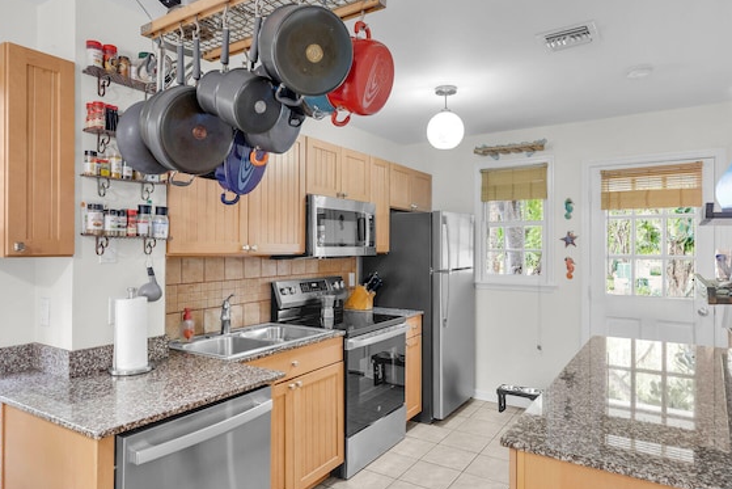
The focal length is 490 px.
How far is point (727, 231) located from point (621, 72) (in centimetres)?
152

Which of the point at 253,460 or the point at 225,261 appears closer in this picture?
the point at 253,460

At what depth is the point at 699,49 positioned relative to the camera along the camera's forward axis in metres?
2.66

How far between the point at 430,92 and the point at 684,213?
2.22 metres

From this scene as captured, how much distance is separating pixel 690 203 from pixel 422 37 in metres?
2.61

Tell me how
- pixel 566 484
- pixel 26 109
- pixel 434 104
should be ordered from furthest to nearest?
pixel 434 104 → pixel 26 109 → pixel 566 484

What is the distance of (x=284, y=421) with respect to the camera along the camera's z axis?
259cm

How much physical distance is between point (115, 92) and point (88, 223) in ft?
2.00

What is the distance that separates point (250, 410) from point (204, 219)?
1.05m

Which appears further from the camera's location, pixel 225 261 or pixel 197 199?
pixel 225 261

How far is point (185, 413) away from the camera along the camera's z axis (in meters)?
1.75

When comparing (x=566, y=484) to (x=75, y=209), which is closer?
(x=566, y=484)

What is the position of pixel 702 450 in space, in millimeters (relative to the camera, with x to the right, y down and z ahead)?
(870, 531, 1279)

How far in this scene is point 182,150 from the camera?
4.45 ft

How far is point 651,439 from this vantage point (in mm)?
1343

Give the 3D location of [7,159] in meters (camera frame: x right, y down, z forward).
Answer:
(-1.36, -0.32, 1.87)

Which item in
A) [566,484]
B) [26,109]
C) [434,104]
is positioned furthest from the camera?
[434,104]

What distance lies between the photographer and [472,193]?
15.3ft

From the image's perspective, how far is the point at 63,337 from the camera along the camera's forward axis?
2.07 m

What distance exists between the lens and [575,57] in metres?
2.78

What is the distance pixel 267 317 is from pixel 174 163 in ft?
6.96

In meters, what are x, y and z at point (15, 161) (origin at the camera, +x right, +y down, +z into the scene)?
(-1.34, -0.32, 1.88)

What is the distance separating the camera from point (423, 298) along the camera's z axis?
402 centimetres
